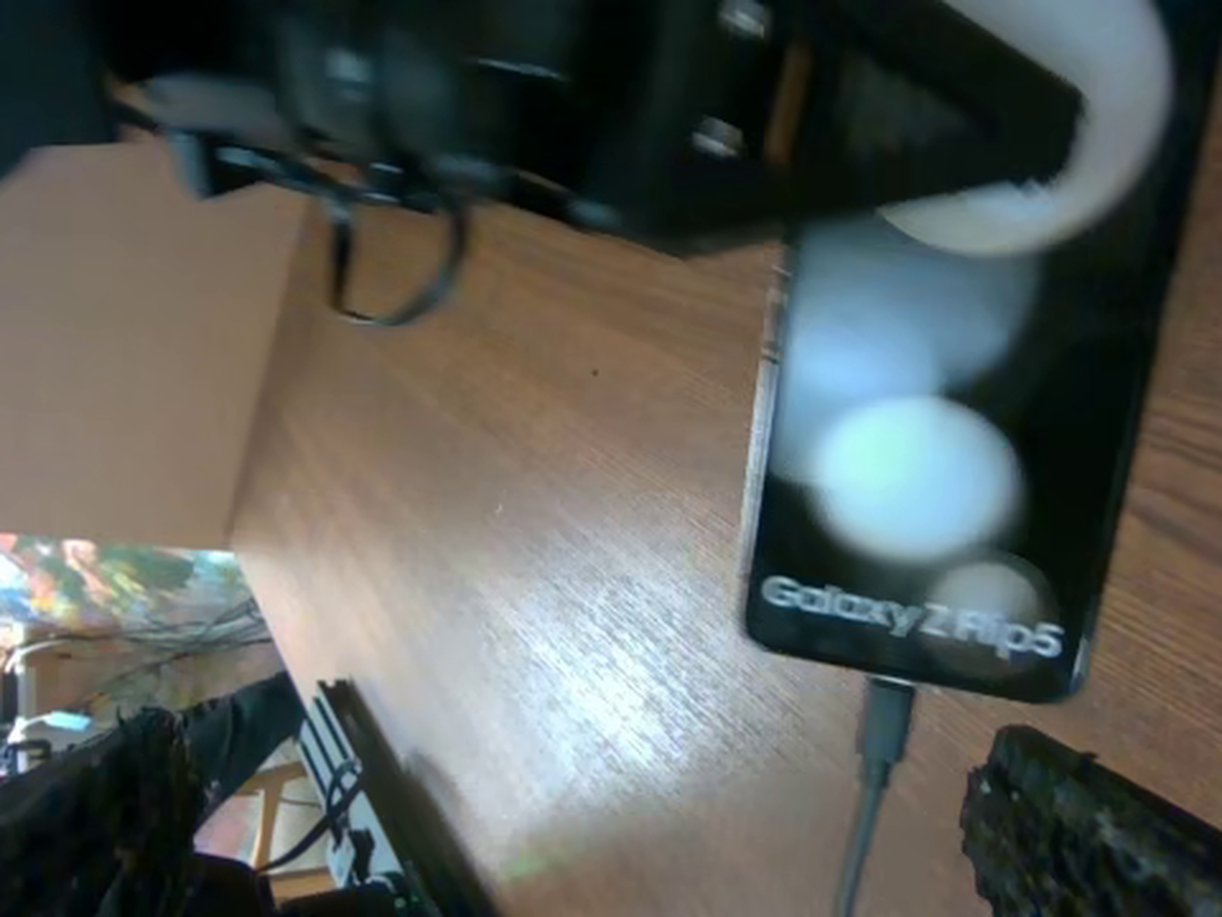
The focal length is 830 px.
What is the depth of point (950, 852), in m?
0.25
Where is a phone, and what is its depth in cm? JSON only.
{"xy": [953, 385], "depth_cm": 17.2}
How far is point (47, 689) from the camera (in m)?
2.08
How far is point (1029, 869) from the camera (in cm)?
8.5
